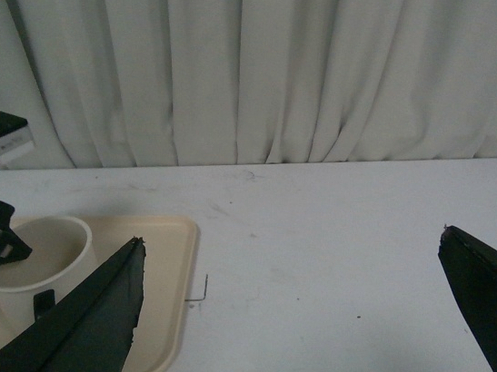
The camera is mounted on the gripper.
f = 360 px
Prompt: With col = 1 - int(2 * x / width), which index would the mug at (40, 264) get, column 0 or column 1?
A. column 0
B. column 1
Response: B

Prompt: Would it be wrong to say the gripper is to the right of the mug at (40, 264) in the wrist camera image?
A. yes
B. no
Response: B

